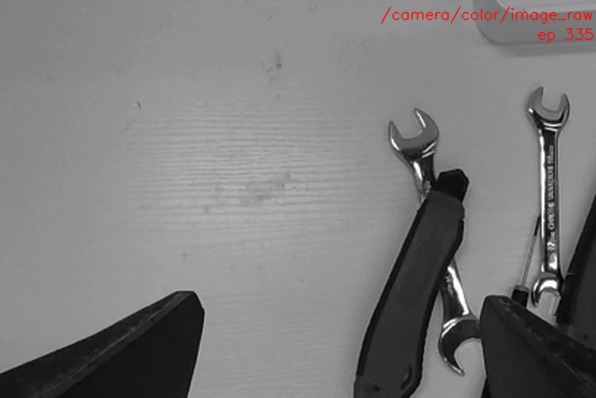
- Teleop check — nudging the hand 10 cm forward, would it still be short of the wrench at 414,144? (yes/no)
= yes
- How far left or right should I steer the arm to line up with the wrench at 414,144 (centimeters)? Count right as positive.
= 3.9
